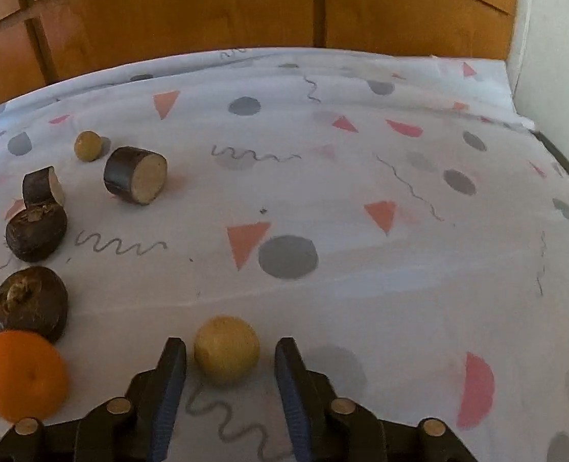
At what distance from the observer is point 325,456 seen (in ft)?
0.198

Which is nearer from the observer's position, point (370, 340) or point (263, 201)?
point (370, 340)

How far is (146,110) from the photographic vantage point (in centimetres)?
24.9

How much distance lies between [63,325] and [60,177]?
0.152 meters

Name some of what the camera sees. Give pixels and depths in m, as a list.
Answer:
- small yellow fruit [227, 349]: 0.105 m

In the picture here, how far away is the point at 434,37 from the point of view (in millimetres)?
385

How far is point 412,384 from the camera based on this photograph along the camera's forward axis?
11.5cm

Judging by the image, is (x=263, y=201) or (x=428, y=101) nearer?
(x=263, y=201)

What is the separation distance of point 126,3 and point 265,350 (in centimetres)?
42.1

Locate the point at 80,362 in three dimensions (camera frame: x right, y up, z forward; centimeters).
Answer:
(-9.0, -5.8, 10.9)

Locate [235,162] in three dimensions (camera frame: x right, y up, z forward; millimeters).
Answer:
(-34, 49, 220)

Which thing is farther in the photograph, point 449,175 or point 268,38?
point 268,38

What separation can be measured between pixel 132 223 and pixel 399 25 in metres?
0.450

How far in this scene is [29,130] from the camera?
224 millimetres

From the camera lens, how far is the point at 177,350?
3.87 inches

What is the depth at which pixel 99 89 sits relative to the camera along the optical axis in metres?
0.314

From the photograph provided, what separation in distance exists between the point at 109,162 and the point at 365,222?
0.160 metres

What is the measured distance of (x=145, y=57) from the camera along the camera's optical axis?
345 millimetres
